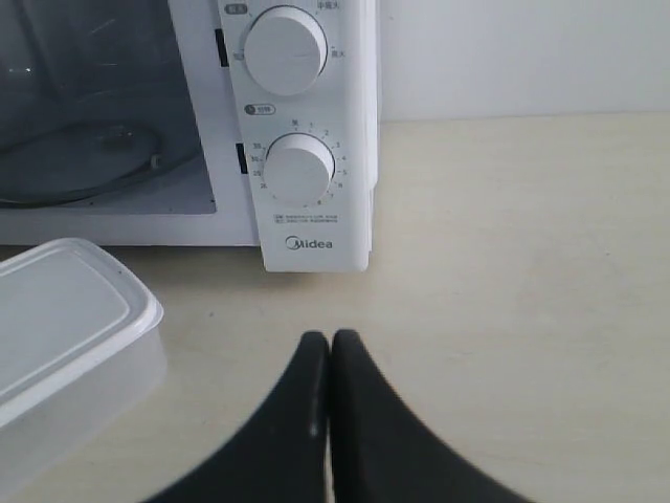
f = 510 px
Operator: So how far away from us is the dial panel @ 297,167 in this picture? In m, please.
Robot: about 0.325 meters
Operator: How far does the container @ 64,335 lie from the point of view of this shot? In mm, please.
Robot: about 308 millimeters
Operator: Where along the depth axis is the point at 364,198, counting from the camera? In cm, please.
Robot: about 35.6 centimeters
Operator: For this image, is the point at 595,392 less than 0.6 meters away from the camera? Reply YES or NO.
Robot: YES
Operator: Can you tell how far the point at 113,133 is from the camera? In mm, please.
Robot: about 549 millimeters
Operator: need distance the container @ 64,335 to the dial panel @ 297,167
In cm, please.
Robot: about 17.1 centimeters
